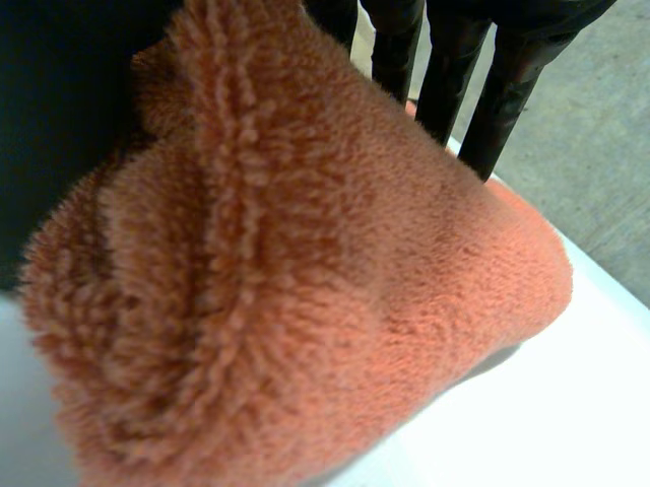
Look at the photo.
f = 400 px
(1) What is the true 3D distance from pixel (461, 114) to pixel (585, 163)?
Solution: about 21.4 cm
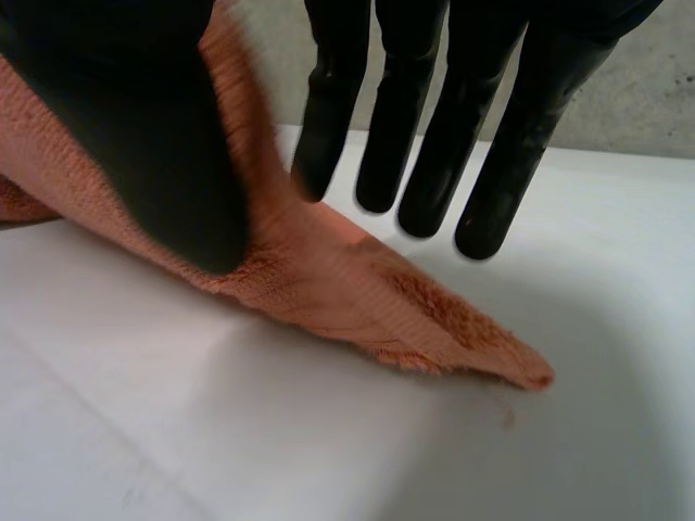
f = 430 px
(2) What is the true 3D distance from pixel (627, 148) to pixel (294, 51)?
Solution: about 50.8 cm
